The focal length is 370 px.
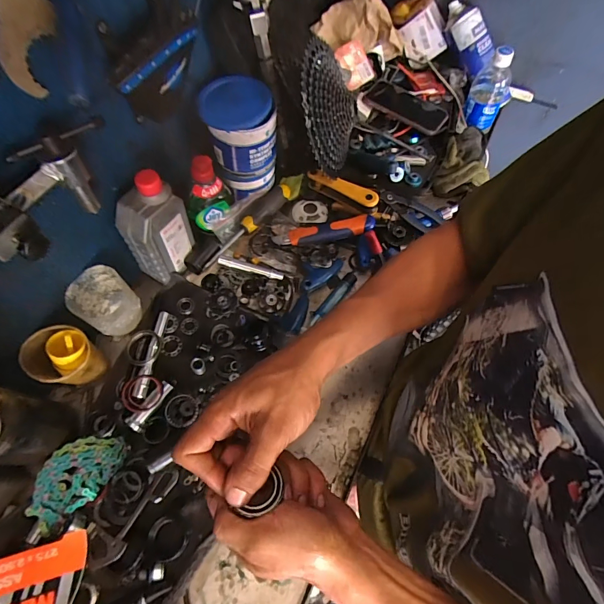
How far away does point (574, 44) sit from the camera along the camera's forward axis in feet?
2.33

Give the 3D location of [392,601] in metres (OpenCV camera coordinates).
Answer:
(0.064, 0.211, 0.259)

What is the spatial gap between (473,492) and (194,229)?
504mm

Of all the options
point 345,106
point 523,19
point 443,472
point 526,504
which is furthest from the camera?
point 523,19

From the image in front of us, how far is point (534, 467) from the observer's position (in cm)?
22.8

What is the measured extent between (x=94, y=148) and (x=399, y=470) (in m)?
0.48

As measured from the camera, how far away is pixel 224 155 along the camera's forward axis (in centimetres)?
54.7

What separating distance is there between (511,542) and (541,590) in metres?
0.03

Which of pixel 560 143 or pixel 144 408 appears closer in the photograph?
pixel 560 143

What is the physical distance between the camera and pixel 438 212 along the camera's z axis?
2.081ft

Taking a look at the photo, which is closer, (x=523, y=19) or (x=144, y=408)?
(x=144, y=408)

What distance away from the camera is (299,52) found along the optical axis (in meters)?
0.71

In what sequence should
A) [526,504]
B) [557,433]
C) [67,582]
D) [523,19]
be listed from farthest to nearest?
1. [523,19]
2. [67,582]
3. [526,504]
4. [557,433]

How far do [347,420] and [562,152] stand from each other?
38.5 centimetres

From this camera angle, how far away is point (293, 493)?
0.30 m

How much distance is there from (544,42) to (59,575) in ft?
3.67

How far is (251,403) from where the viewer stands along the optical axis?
0.28m

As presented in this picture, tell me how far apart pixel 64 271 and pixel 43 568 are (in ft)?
1.09

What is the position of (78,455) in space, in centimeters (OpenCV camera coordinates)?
(-27.2, 18.6, 44.6)

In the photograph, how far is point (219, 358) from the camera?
53.5 cm

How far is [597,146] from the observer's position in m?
0.22

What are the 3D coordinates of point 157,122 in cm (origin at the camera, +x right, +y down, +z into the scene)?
(-18.7, -23.1, 47.4)

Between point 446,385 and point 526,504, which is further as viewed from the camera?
point 446,385
